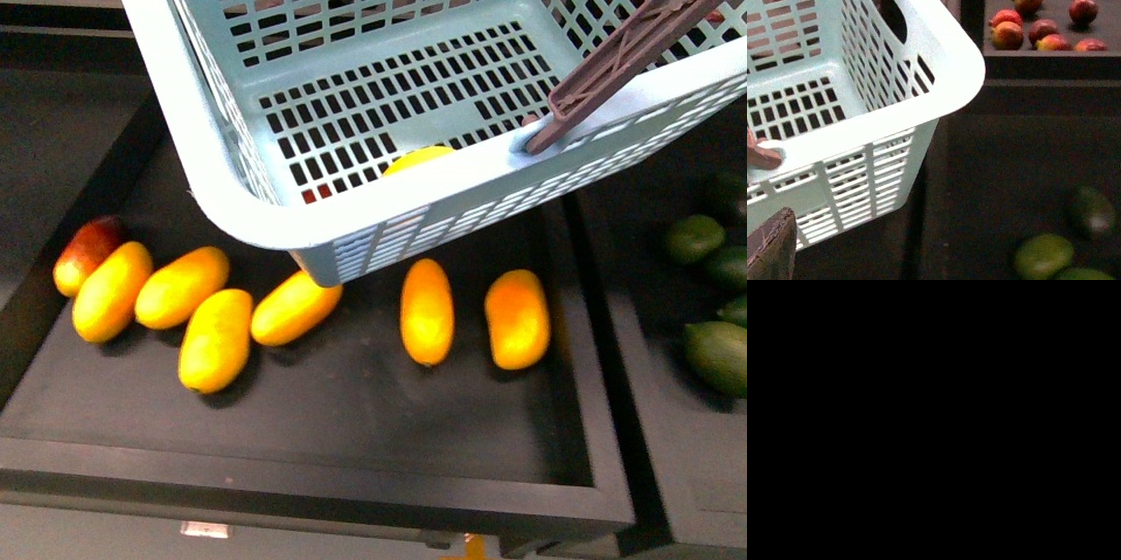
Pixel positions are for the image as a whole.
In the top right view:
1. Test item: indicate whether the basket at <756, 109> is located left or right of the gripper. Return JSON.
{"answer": "left"}
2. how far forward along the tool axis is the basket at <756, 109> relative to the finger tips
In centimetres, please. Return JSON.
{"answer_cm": 31.6}
